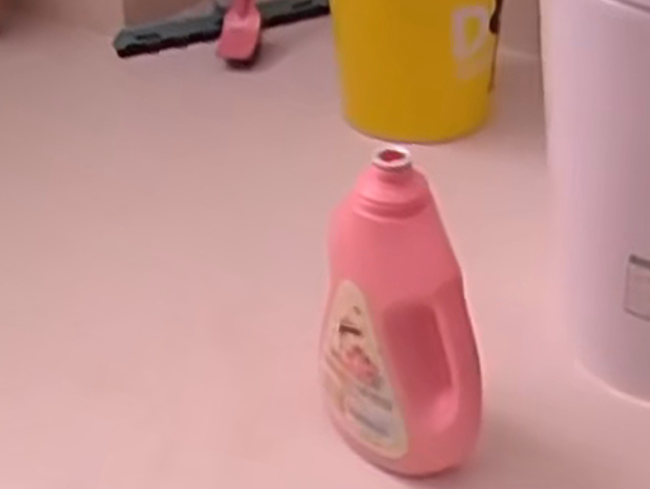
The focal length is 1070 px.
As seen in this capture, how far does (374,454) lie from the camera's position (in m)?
0.93

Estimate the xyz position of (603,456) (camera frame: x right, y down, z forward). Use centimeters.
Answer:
(25.2, 19.1, 95.8)

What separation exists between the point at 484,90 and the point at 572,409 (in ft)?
1.96

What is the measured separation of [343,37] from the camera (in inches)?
54.32

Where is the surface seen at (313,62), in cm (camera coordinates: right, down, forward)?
(-1.6, -27.9, 164.2)

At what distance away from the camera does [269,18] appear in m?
1.78

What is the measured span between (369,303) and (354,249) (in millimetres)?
45

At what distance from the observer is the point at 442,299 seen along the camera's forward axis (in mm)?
826

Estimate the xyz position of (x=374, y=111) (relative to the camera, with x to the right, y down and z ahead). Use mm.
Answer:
(68, -182, 1455)

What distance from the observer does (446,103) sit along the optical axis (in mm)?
1444

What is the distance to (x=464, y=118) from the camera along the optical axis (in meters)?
1.47

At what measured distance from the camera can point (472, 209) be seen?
150.7 cm

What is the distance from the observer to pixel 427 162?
4.832 ft

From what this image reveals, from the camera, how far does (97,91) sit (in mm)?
1738
